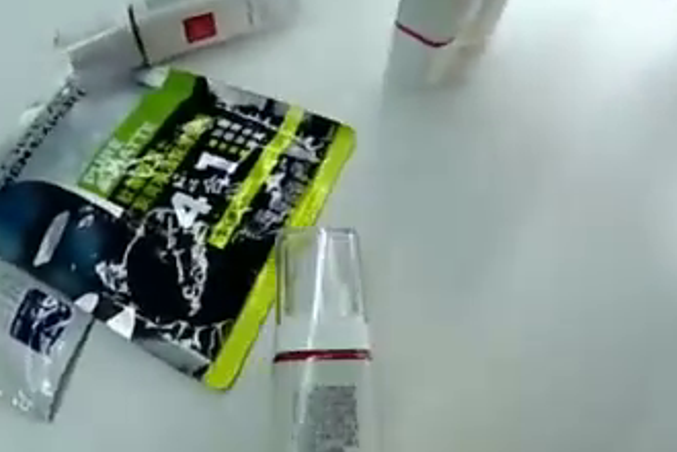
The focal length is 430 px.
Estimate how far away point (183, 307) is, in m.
0.15
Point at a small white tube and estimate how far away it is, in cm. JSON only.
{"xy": [325, 434], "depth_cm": 10.2}
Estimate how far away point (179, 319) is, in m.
0.15
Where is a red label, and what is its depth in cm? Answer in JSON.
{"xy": [197, 25], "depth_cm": 17.6}
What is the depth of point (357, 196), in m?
0.17
